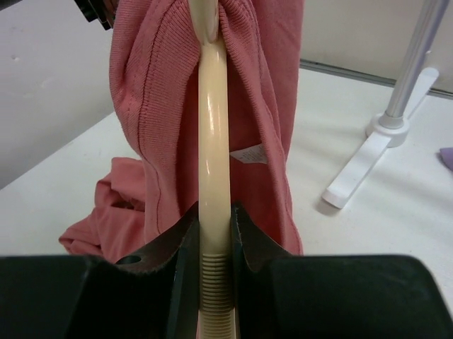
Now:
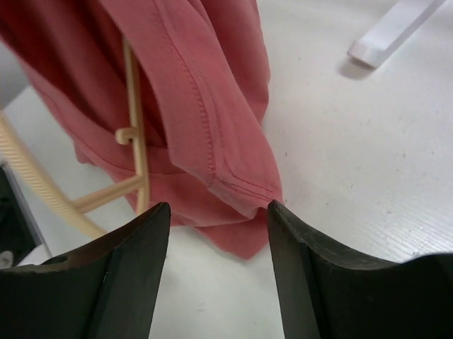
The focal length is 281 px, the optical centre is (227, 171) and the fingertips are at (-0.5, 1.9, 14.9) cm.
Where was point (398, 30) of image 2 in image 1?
[354, 183]
